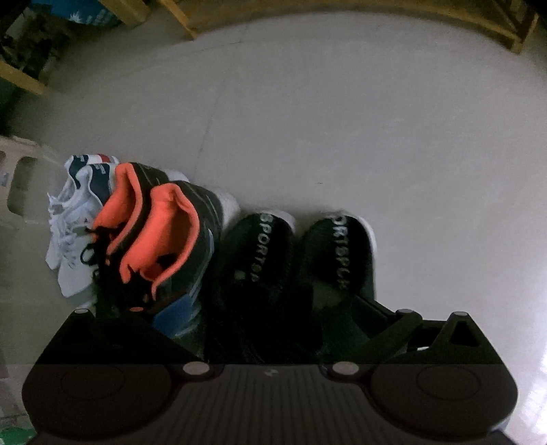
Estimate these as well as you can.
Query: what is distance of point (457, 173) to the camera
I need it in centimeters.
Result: 23.9
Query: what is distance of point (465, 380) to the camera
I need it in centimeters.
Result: 4.3
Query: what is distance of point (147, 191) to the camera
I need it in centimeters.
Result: 27.0
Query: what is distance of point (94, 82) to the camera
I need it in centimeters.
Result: 55.6
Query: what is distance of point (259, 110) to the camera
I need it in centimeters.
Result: 33.3
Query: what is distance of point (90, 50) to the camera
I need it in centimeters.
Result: 67.5
